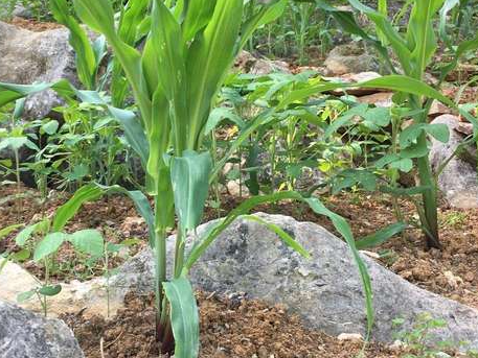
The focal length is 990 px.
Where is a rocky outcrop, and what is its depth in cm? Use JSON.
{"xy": [459, 167], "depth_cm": 256.2}
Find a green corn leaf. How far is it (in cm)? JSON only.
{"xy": [182, 343], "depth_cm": 131.7}
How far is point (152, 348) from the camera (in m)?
1.526
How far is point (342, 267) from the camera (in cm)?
172.5
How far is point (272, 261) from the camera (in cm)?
171.2
